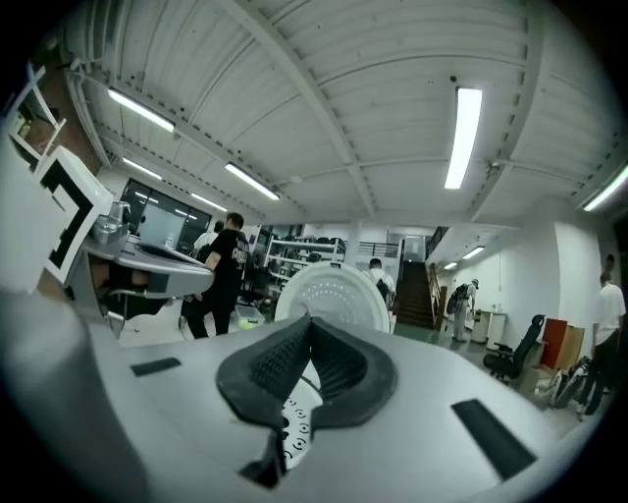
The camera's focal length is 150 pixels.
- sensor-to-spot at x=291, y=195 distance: 341 cm.
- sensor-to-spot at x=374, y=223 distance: 314 cm.
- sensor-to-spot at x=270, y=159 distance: 229 cm.
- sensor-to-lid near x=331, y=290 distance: 32 cm.
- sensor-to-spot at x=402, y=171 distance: 188 cm.
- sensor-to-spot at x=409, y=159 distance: 158 cm.
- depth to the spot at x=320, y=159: 211 cm.
